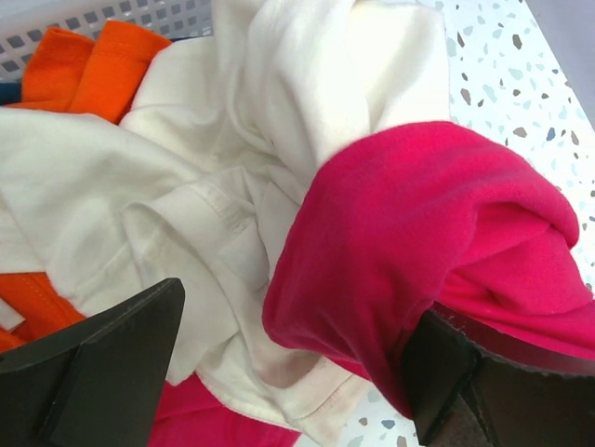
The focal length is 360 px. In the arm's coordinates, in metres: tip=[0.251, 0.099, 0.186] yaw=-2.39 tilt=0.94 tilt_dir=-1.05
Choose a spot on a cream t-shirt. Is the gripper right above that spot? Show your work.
Cream t-shirt: at (186, 186)
Where the gripper would land: (283, 286)
Error right in the image ≈ -0.038 m
Error up in the image ≈ 0.049 m
Image right, in the arm's axes = (cos(yaw), sin(yaw)) = (cos(-2.39), sin(-2.39)) = (-0.731, -0.683)
Image up, in the arm's axes = (-sin(yaw), cos(yaw)) = (0.683, -0.731)
Move = error right · image right + error up · image up = -0.038 · (-0.731, -0.683) + 0.049 · (0.683, -0.731) = (0.061, -0.010) m
Target = tip + move = (0.251, 0.099) + (0.061, -0.010) = (0.312, 0.089) m
Distance to move = √(0.061² + (-0.010)²) = 0.062 m
Lined up (within 0.02 m)? 0.062 ≥ 0.02, so no
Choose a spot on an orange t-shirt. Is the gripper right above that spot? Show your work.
Orange t-shirt: at (93, 65)
Where the gripper would land: (283, 286)
Error right in the image ≈ -0.091 m
Error up in the image ≈ 0.122 m
Image right, in the arm's axes = (cos(yaw), sin(yaw)) = (cos(-2.39), sin(-2.39)) = (-0.731, -0.683)
Image up, in the arm's axes = (-sin(yaw), cos(yaw)) = (0.683, -0.731)
Move = error right · image right + error up · image up = -0.091 · (-0.731, -0.683) + 0.122 · (0.683, -0.731) = (0.150, -0.027) m
Target = tip + move = (0.251, 0.099) + (0.150, -0.027) = (0.401, 0.072) m
Distance to move = √(0.150² + (-0.027)²) = 0.152 m
Lined up (within 0.02 m)? 0.152 ≥ 0.02, so no
